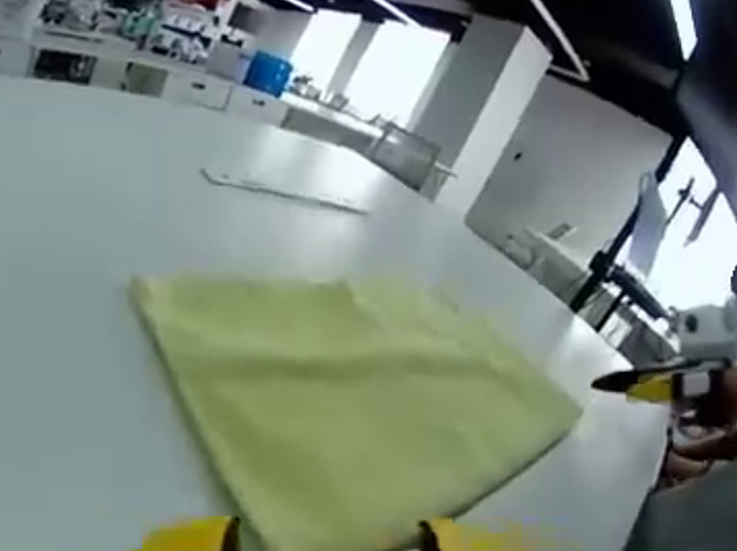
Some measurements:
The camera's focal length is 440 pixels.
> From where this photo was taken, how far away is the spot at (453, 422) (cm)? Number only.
29.1
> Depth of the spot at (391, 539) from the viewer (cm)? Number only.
18.1
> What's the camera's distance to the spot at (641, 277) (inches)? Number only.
41.8
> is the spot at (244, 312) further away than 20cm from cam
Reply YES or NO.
YES
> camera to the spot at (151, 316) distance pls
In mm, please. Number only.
242
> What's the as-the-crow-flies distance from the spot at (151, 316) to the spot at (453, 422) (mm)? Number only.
214
